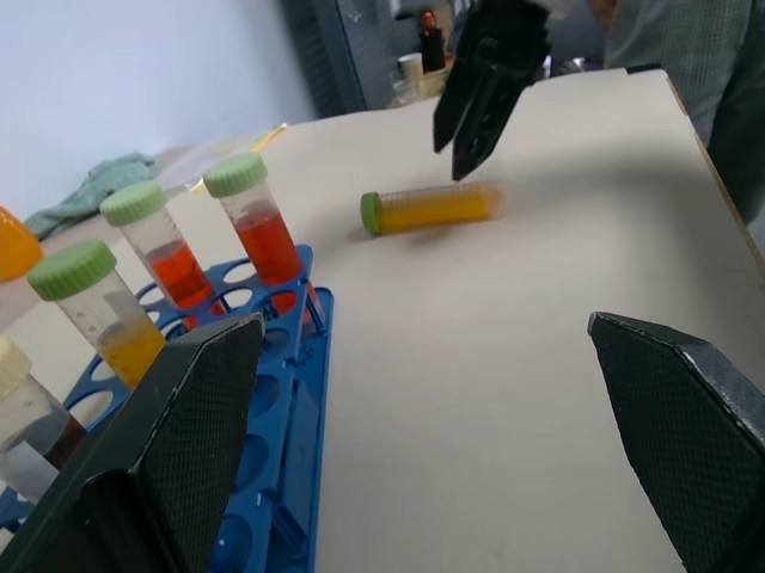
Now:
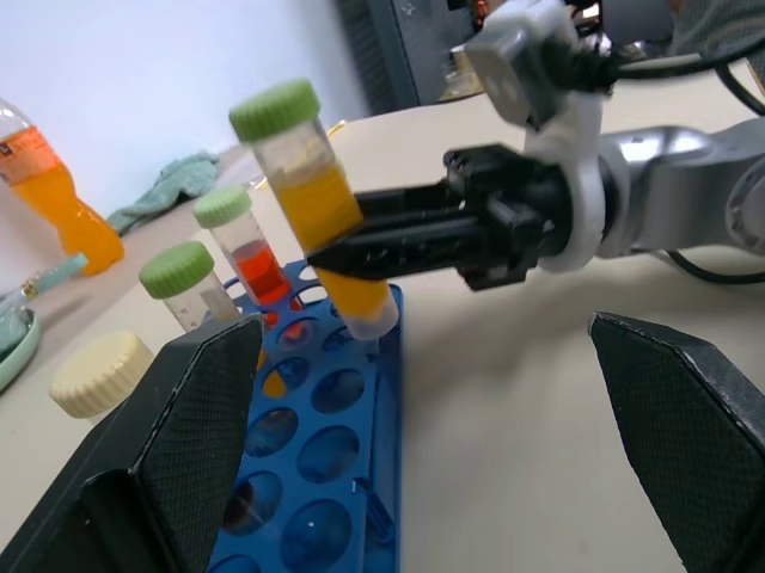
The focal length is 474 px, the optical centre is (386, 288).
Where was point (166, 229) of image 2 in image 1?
[93, 233]
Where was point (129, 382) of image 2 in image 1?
[0, 393]
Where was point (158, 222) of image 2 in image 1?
[83, 225]
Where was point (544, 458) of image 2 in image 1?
[466, 462]
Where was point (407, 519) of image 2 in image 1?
[324, 532]
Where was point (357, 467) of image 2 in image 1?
[265, 478]
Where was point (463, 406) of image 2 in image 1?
[387, 410]
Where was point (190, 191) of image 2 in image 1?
hidden
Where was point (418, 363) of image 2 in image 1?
[345, 367]
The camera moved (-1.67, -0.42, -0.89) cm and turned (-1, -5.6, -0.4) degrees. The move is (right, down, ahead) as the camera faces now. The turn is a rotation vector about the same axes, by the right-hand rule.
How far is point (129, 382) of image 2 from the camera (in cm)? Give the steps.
Same point in image 1: (0, 393)
Lens distortion: too large to triangulate
Estimated depth ≈ 17.7 cm
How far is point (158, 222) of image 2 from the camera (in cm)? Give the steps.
Same point in image 1: (83, 225)
Lens distortion: small
Corrected for the turn = (83, 225) rotated by (1, 5.6, 0.4) degrees = (144, 218)
Parallax in x = 144 - 158 = -14 px
Pixels from centre = 144 - 386 = -242 px
Depth = (focal length · move right - pixels from centre · move ahead) / parallax = (474 · (-1.67) - (-242) · (-0.89)) / (-14) = (-791.58 - 215.38) / (-14) = -1006.96 / (-14) = 71.9 cm
